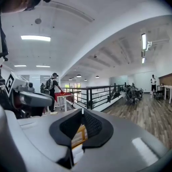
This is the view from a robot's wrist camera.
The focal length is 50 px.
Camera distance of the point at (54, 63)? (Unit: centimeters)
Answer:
The camera sees the point at (54, 63) at a depth of 459 centimeters.
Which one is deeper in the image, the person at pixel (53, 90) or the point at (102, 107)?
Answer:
Ranking the point at (102, 107) and the person at pixel (53, 90) by depth, the farther comes out as the point at (102, 107).
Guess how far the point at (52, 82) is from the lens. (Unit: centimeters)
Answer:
The distance from the camera to the point at (52, 82) is 173 centimeters.
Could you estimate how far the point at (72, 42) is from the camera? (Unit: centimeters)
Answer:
The image puts the point at (72, 42) at a depth of 238 centimeters.
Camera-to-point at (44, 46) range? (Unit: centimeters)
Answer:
Seen from the camera, the point at (44, 46) lies at a depth of 211 centimeters.
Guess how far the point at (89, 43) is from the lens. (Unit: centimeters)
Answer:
The range from the camera to the point at (89, 43) is 138 centimeters.
